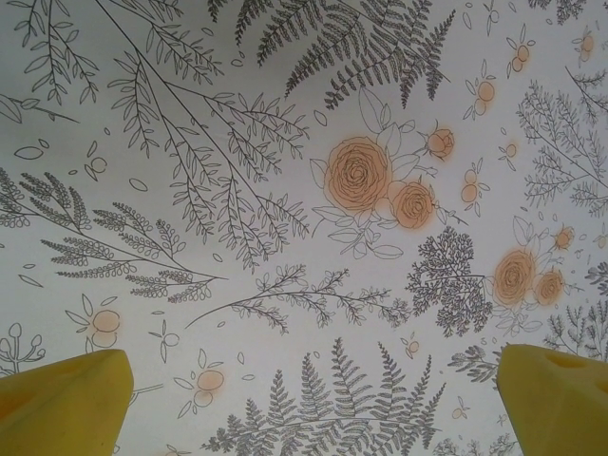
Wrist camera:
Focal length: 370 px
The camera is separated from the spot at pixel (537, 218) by 258mm.
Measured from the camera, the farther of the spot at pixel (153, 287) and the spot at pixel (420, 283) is the spot at pixel (420, 283).
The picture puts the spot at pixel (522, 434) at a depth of 84mm.
